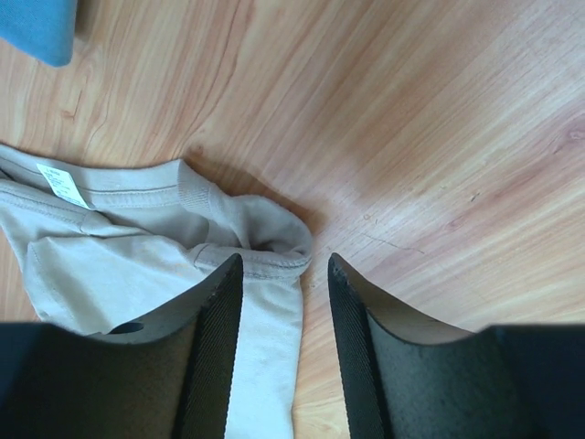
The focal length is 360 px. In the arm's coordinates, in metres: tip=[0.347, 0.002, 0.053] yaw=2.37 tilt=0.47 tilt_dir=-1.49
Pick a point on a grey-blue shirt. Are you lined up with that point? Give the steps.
Grey-blue shirt: pixel (183, 311)
Where the gripper would land: (313, 220)
Error right in the image ≈ -0.005 m
Error up in the image ≈ 0.029 m (measured parallel to the ground, though from here the point appears below the landing spot)
Image right, in the arm's axes = (cos(yaw), sin(yaw)) = (cos(2.37), sin(2.37)) = (-0.717, 0.697)
Image up, in the arm's axes = (-sin(yaw), cos(yaw)) = (-0.697, -0.717)
Move = error right × image right + error up × image up = -0.005 × (-0.717, 0.697) + 0.029 × (-0.697, -0.717) = (-0.017, -0.024) m
New position = tip + move = (0.347, 0.002) + (-0.017, -0.024) = (0.330, -0.022) m
Distance to move = √((-0.017)² + (-0.024)²) = 0.029 m
Lined up (within 0.02 m)? 0.029 ≥ 0.02, so no
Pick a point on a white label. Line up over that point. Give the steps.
White label: pixel (59, 183)
Where the gripper would land: (313, 220)
Error right in the image ≈ -0.160 m
Error up in the image ≈ -0.001 m
Image right, in the arm's axes = (cos(yaw), sin(yaw)) = (cos(2.37), sin(2.37)) = (-0.717, 0.697)
Image up, in the arm's axes = (-sin(yaw), cos(yaw)) = (-0.697, -0.717)
Move = error right × image right + error up × image up = -0.160 × (-0.717, 0.697) + (-0.001) × (-0.697, -0.717) = (0.115, -0.111) m
New position = tip + move = (0.347, 0.002) + (0.115, -0.111) = (0.462, -0.109) m
Distance to move = √(0.115² + (-0.111)²) = 0.160 m
Lined up before the move (within 0.02 m)? 0.160 ≥ 0.02, so no
